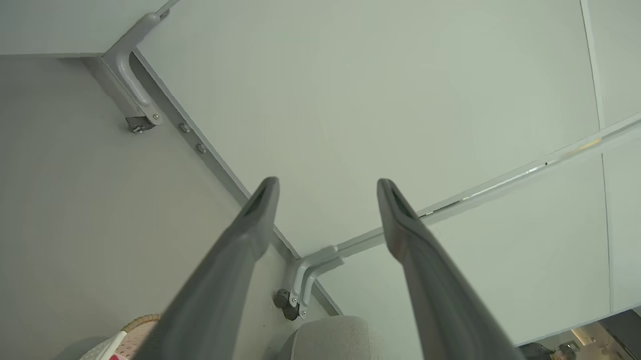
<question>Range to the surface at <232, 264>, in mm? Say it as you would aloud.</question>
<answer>Seventy-two millimetres</answer>
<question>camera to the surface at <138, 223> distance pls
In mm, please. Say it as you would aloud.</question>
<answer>Five hundred sixty-five millimetres</answer>
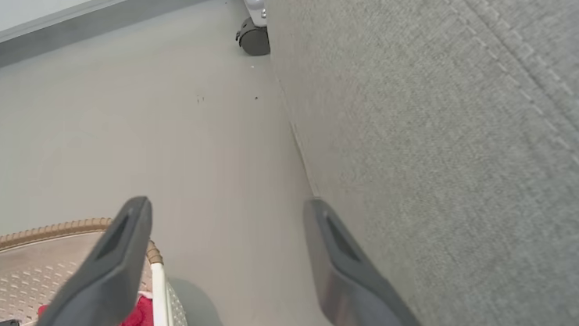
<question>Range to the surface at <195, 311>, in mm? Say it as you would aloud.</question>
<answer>Four hundred ten millimetres</answer>
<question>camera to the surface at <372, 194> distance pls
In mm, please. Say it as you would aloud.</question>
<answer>One hundred ninety-seven millimetres</answer>
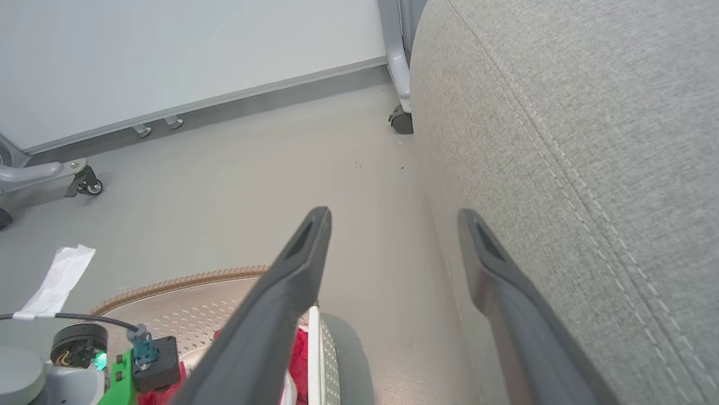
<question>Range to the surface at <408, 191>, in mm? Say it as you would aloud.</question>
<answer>Five hundred sixty-six millimetres</answer>
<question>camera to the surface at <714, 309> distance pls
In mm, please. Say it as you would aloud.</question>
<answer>Ninety-four millimetres</answer>
